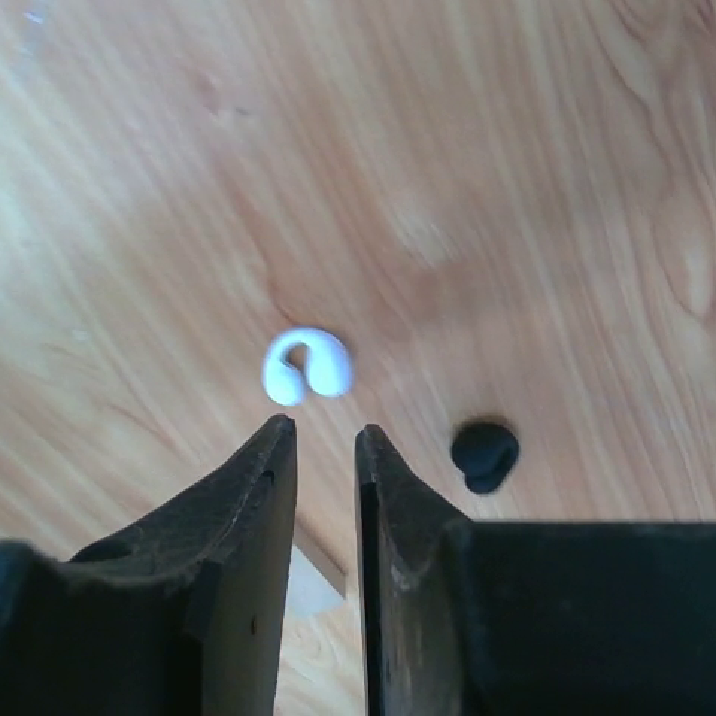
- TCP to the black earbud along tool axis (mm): 30
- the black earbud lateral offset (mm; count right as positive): 50
